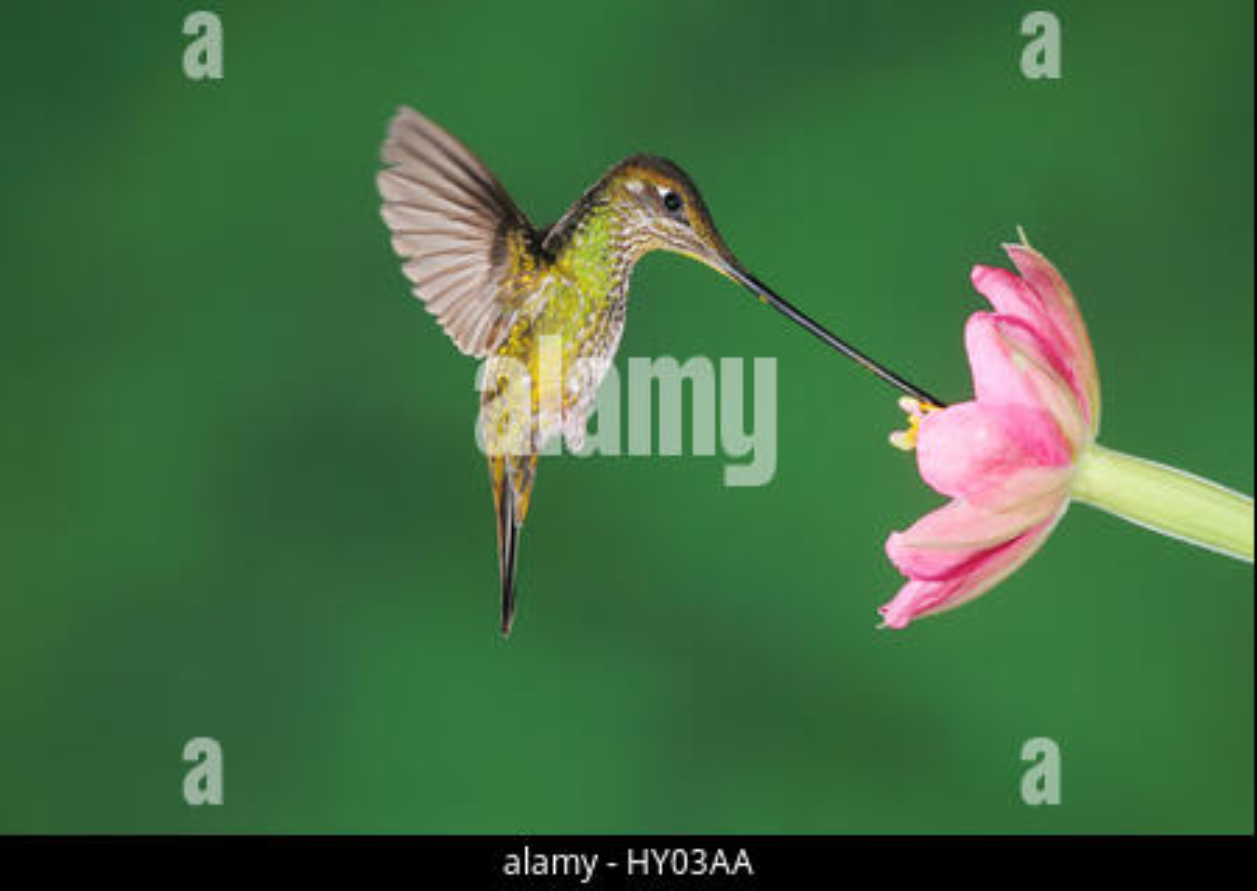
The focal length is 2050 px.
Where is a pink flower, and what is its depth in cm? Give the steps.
Pixel: (998, 442)
Edges: (934, 613), (1057, 272)
Size in pixels = √((1057 - 934)² + (613 - 272)²) = 363 px
Real size ≈ 9.7 cm
Depth = focal length × real size / size in pixels = 2050 × 9.7 / 363 = 54.8 cm
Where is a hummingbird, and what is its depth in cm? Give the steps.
Pixel: (546, 291)
Edges: (389, 124), (931, 403)
Size in pixels = √((931 - 389)² + (403 - 124)²) = 610 px
Real size ≈ 19.0 cm
Depth = focal length × real size / size in pixels = 2050 × 19.0 / 610 = 63.9 cm
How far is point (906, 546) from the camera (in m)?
0.536
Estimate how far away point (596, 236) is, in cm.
63.6
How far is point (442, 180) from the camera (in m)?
0.624
